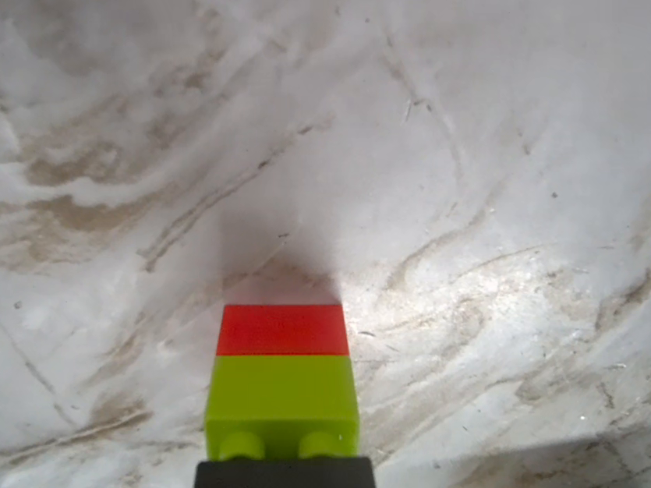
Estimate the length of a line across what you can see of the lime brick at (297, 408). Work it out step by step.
Actual size ~ 3.1 cm
Edges: (206, 408), (357, 408)
Size in pixels = 357 - 206 = 151 px
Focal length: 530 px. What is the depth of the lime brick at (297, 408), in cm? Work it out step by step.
Depth = focal length * actual size / size in pixels = 530 * 3.1 / 151 = 10.9 cm
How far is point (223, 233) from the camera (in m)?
0.131
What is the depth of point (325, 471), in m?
0.097
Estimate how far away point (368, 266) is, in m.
0.135
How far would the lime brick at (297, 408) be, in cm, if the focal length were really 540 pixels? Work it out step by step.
Depth = focal length * actual size / size in pixels = 540 * 3.1 / 151 = 11.1 cm
